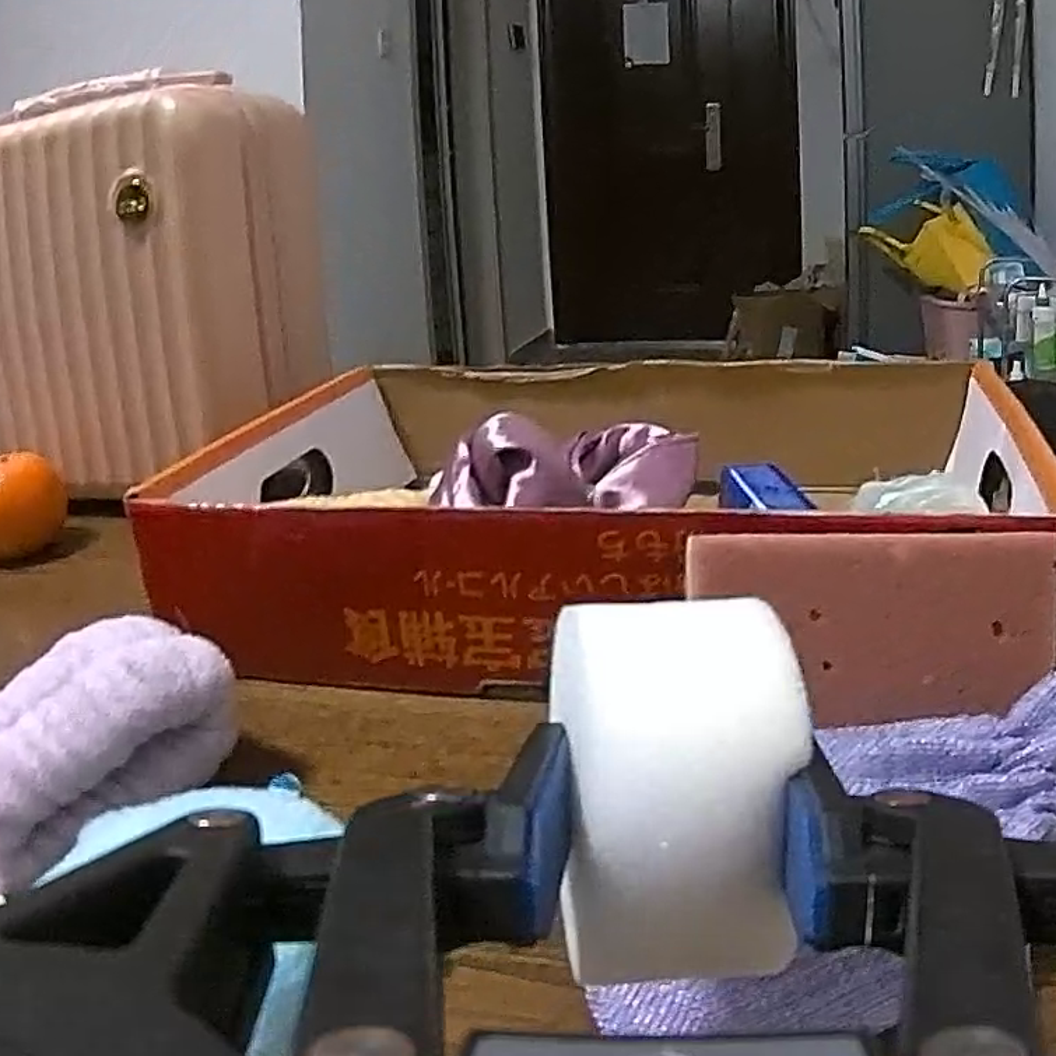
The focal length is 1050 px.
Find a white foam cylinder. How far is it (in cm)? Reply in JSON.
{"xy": [681, 704], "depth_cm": 12.3}
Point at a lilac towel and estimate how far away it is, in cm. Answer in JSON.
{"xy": [122, 716], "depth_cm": 25.0}
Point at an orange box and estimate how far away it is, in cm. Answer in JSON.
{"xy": [355, 596], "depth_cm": 33.4}
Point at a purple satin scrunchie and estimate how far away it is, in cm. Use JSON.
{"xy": [511, 463], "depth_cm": 32.1}
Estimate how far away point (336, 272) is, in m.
2.82
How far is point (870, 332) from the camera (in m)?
3.02
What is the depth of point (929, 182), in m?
2.68
